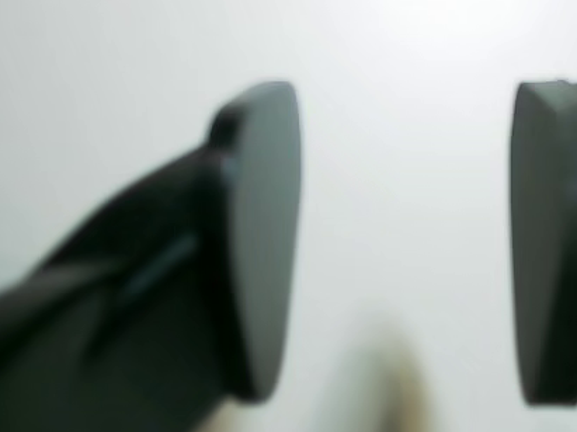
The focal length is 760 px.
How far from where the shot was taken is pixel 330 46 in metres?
0.19

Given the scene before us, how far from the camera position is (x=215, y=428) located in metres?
0.18

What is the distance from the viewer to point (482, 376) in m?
0.17

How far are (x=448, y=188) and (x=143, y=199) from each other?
4.12 inches

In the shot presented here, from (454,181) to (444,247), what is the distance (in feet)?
0.05

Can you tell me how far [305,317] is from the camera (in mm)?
180

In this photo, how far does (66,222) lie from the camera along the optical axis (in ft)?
0.62

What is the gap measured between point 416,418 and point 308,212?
0.05 m

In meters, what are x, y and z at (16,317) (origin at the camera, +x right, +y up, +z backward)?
(-0.023, -0.009, -0.072)

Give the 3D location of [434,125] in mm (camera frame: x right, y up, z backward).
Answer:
(36, 22, -182)

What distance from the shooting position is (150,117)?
0.621 feet

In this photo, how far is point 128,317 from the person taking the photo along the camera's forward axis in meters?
0.08

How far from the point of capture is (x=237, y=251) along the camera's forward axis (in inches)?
3.56

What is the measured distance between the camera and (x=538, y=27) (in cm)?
18.2

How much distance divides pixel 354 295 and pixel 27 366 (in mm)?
118

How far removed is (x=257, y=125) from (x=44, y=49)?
0.11 m

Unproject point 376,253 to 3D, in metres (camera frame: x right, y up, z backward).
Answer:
(0.021, -0.009, -0.180)
